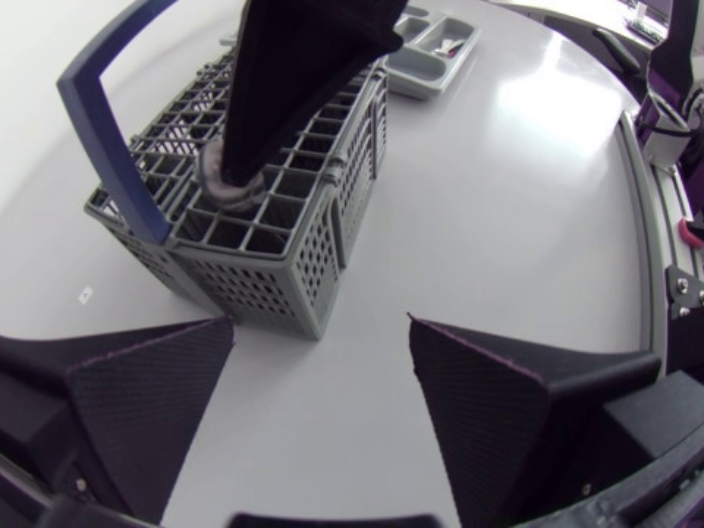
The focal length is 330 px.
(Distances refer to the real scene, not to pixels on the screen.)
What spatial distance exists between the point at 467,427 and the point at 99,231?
1.299 feet

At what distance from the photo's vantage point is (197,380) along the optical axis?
0.260ft

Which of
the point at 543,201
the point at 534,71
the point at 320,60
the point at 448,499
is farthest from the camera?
the point at 534,71

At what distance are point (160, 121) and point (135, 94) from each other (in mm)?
426

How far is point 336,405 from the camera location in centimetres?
21.2

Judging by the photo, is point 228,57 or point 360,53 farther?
point 228,57

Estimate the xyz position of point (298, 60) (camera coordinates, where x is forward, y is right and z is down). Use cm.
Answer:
(9.4, -1.7, -6.7)

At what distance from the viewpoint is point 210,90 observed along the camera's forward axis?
0.20 metres

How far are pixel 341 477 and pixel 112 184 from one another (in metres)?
0.21

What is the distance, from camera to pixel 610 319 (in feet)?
0.74

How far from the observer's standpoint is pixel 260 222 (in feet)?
0.47

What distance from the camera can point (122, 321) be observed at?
0.798ft

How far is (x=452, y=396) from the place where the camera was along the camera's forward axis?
0.08 metres

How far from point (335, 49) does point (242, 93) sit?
35 millimetres

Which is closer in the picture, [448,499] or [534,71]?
[448,499]

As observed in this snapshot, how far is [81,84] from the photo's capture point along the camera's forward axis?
0.229 feet

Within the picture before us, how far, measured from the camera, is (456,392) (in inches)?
2.90

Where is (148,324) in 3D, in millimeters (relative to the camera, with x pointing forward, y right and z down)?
(243, -172, 55)

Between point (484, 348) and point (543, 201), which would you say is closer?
point (484, 348)

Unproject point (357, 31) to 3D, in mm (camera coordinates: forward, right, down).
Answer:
(89, 3, -75)

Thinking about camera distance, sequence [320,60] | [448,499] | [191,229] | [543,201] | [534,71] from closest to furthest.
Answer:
1. [320,60]
2. [191,229]
3. [448,499]
4. [543,201]
5. [534,71]

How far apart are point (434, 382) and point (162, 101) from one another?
553 millimetres
